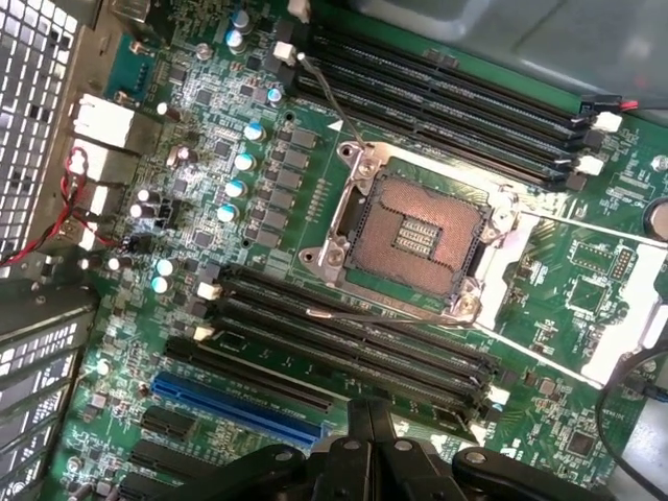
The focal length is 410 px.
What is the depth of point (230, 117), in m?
0.20
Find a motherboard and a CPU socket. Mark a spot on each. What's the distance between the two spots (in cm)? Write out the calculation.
Motherboard: pixel (495, 216), depth ≈ 20.0 cm
CPU socket: pixel (407, 239), depth ≈ 20.8 cm
Offset in the image plane ≈ 4.3 cm
Depth offset = 20.8 − 20.0 = 0.8 cm
Total distance = √(offset in the image plane² + depth offset²) = √(4.3² + 0.8²) = 4.4 cm
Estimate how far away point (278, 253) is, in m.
0.21
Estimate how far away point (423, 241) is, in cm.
20.7
